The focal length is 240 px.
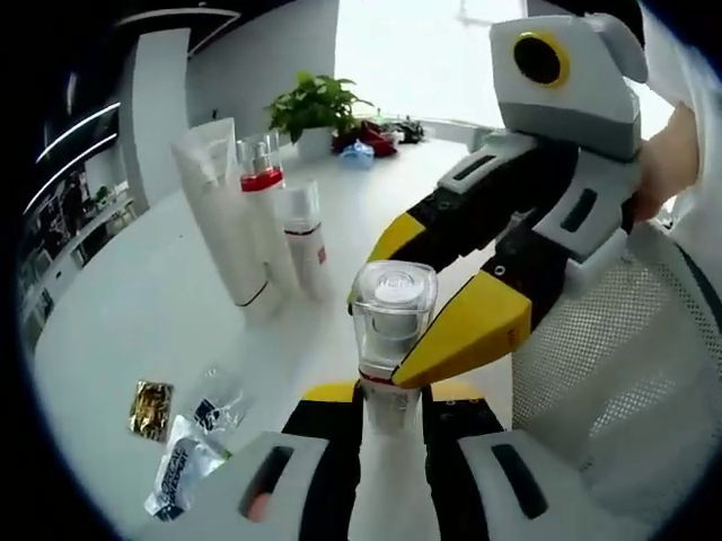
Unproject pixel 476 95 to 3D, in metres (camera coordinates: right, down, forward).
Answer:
(0.791, -1.564, 1.493)

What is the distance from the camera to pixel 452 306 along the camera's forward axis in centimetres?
7.1

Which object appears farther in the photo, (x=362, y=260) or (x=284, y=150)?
(x=284, y=150)

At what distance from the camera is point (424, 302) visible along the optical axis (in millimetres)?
79

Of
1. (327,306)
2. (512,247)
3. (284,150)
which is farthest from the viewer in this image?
(284,150)

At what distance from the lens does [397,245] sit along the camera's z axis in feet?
0.332

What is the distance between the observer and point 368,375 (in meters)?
0.088

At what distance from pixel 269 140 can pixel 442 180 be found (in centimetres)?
15.8

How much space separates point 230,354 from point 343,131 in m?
0.891

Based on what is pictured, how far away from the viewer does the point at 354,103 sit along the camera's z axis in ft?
2.435

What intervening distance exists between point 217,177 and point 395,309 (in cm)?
15.7

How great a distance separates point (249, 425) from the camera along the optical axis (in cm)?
13.5

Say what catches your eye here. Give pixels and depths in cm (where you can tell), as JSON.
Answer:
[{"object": "clear bottle", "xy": [392, 321]}, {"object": "small white bottle", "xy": [305, 239], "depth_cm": 19.0}, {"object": "tall white tube", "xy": [220, 214], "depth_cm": 14.0}, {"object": "red-collared pump bottle", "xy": [262, 186], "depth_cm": 17.4}, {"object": "potted plant", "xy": [309, 104], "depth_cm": 66.1}, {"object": "white table", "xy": [124, 306]}]

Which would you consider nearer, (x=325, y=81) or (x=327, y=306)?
(x=327, y=306)

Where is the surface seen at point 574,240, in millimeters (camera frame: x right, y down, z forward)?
(62, -12, 58)

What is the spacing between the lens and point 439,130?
170.6cm

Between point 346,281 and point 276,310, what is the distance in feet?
0.279

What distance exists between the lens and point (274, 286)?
0.757 ft
